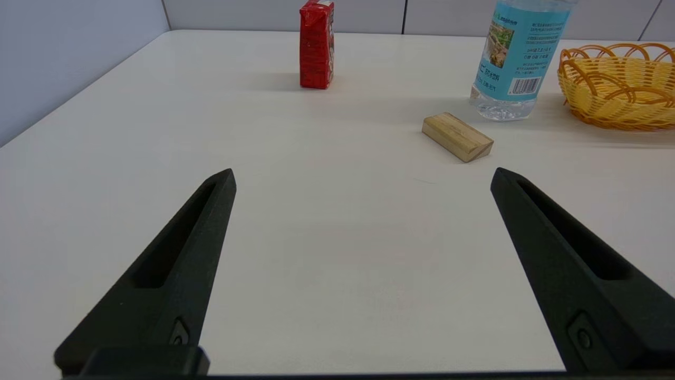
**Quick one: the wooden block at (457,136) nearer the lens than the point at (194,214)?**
No

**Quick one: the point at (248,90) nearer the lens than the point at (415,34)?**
Yes

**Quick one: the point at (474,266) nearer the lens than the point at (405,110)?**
Yes

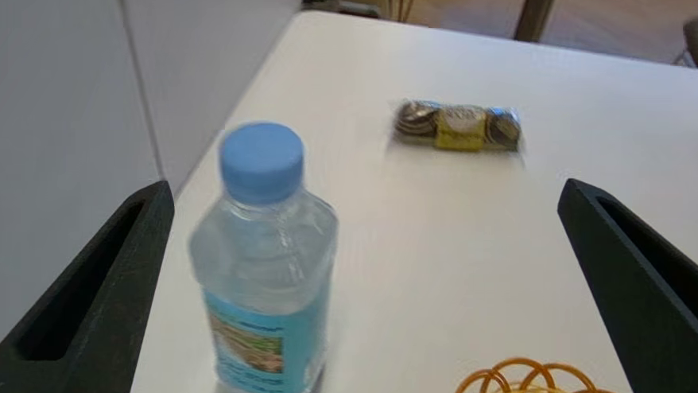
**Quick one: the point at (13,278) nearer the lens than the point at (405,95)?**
Yes

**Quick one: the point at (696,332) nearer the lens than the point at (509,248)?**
Yes

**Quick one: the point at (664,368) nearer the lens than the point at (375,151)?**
Yes

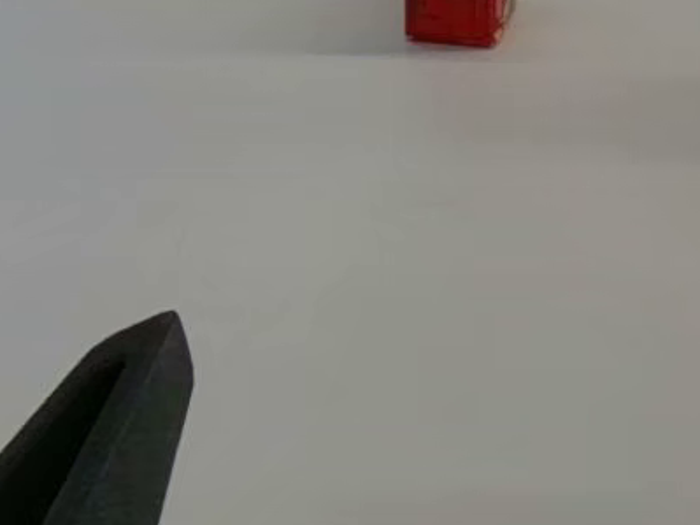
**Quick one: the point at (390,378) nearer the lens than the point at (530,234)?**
Yes

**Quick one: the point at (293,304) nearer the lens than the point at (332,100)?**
Yes

